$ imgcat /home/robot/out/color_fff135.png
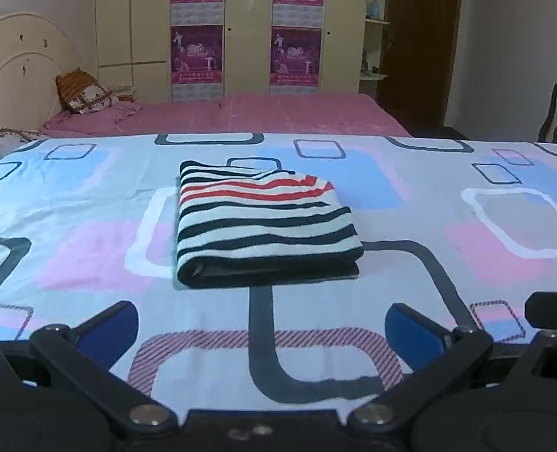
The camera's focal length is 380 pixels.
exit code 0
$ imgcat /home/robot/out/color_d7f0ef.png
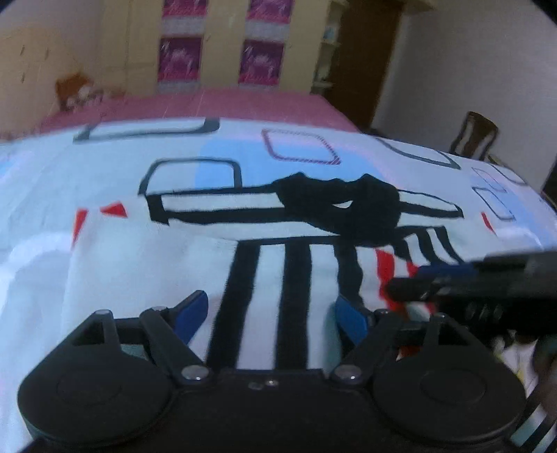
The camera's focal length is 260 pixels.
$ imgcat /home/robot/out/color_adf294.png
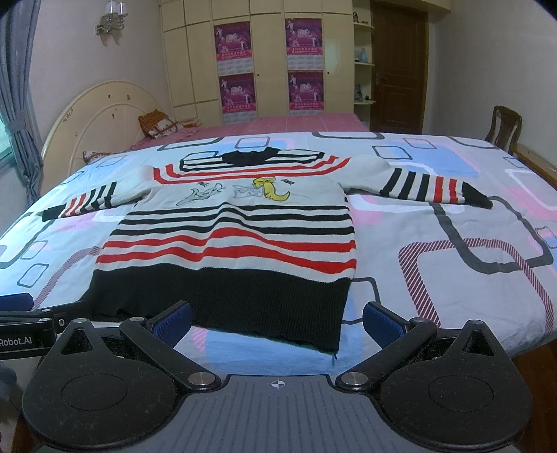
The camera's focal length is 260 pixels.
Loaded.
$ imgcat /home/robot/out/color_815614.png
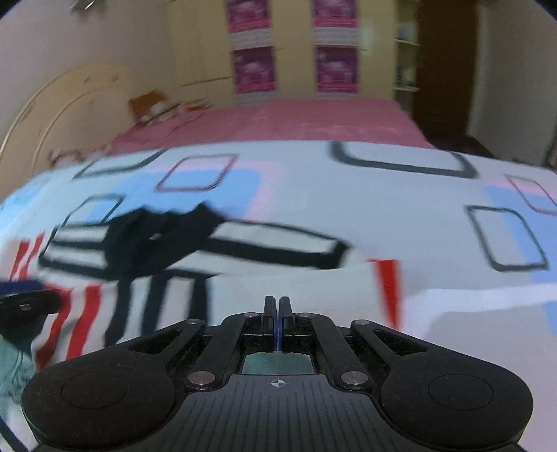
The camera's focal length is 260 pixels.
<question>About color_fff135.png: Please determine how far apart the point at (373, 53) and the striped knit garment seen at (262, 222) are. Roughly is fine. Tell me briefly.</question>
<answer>Close to 3.2 m.</answer>
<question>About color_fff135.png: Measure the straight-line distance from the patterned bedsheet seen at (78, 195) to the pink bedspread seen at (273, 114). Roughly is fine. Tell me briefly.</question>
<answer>1.5 m</answer>
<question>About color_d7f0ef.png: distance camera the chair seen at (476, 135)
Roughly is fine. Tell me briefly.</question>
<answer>1.7 m, roughly.</answer>
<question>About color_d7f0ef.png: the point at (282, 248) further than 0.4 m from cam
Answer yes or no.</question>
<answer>no</answer>
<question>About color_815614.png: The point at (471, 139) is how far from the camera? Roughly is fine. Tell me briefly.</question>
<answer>Depth: 2.4 m.</answer>
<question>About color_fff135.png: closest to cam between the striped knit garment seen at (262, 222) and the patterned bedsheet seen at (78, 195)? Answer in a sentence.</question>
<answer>The striped knit garment is the nearer one.</answer>
